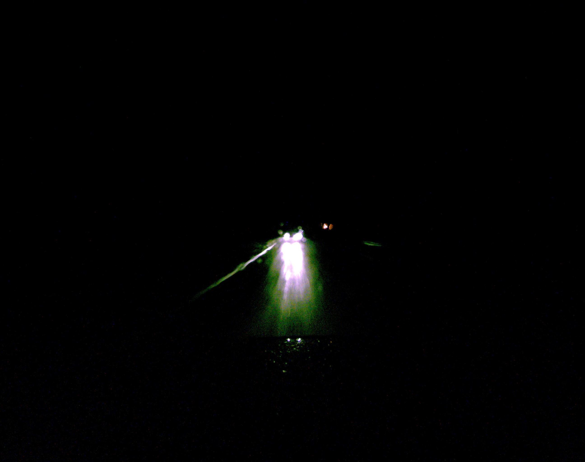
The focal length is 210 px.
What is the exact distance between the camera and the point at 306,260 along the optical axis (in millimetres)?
11640

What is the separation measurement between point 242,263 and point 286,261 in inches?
94.7

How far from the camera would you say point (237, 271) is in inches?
339

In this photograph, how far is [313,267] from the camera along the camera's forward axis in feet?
31.3

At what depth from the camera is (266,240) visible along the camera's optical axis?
29.9 meters

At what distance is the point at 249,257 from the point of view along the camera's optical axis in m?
12.0

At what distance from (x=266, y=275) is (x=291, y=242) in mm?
20196

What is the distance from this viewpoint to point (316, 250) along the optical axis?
56.9ft

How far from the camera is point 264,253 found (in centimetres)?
1560

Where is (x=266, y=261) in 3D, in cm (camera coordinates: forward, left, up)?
(1165, 156, -160)

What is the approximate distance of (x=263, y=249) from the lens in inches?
658

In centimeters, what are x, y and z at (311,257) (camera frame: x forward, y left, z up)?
(1279, -113, -151)

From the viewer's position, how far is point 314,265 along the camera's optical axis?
32.7 ft

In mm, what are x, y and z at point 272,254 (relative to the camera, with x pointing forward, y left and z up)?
(14811, 1534, -1537)
